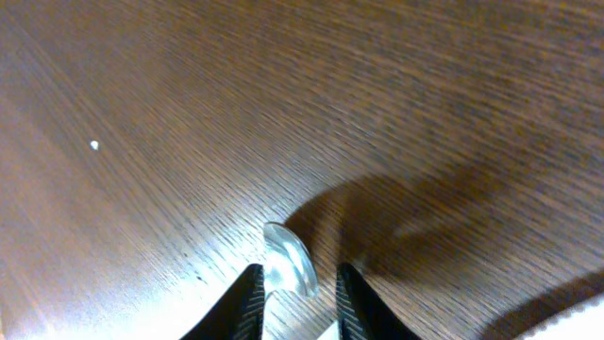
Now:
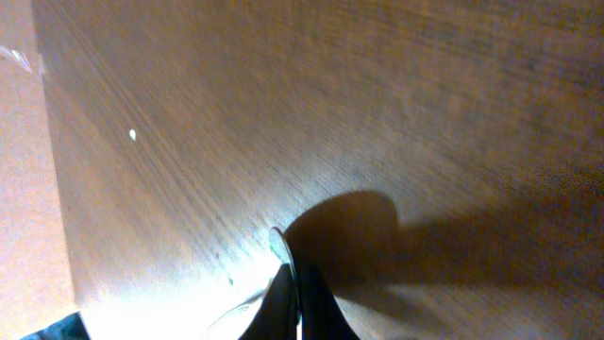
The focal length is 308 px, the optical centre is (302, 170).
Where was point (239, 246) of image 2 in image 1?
[208, 245]
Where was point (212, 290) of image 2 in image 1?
[179, 290]
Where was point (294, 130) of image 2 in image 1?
[260, 140]
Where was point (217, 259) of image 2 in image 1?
[185, 259]
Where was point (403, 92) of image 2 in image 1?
[345, 111]
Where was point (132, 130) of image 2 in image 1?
[94, 141]
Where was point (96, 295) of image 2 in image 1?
[35, 315]
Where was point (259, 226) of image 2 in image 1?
[228, 225]
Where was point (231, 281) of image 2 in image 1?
[199, 279]
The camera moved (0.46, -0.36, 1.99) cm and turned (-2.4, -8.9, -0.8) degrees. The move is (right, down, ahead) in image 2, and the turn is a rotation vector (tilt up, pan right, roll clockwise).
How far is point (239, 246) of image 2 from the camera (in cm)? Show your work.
In image 1: (208, 245)
Lens distortion: small
Corrected for the turn = (208, 245) rotated by (2.4, 8.9, 0.8) degrees = (258, 228)
Disparity in x = 258 - 239 = 19 px
Pixels from centre = 258 - 302 = -44 px
Depth = (focal length · move right - pixels from centre · move ahead) / disparity = (308 · 0.46 - (-44) · 1.99) / 19 = (141.68 - (-87.56)) / 19 = 229.24 / 19 = 12.1 cm
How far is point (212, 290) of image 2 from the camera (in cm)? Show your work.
In image 1: (179, 290)
Lens distortion: small
Corrected for the turn = (179, 290) rotated by (2.4, 8.9, 0.8) degrees = (232, 269)
Disparity in y = 269 - 290 = -21 px
Pixels from centre = 269 - 170 = 99 px
Depth = (focal length · move down - pixels from centre · move ahead) / disparity = (308 · (-0.36) - 99 · 1.99) / (-21) = (-110.88 - 197.01) / (-21) = -307.89 / (-21) = 14.7 cm
